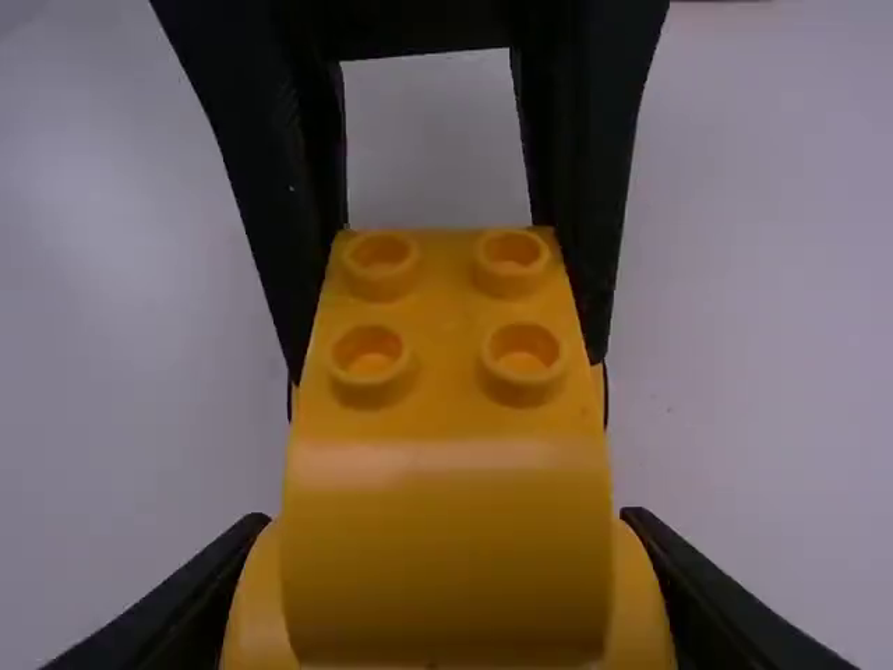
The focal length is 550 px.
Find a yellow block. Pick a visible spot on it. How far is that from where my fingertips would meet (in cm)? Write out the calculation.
Where the fingertips would meet: at (452, 542), depth ≈ 9.5 cm
Yellow block: at (444, 526), depth ≈ 5.4 cm
Forward = object depth - fingertip depth = 5.4 - 9.5 = -4.1 cm
Right of the fingertips ≈ -0.1 cm
Down from the fingertips ≈ -1.7 cm
Distance = sqrt(forward^2 + right^2 + down^2) = sqrt((-4.1)^2 + (-0.1)^2 + (-1.7)^2) = 4.4 cm
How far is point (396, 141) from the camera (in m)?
0.22
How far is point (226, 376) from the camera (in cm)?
13.6
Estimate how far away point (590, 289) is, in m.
0.07
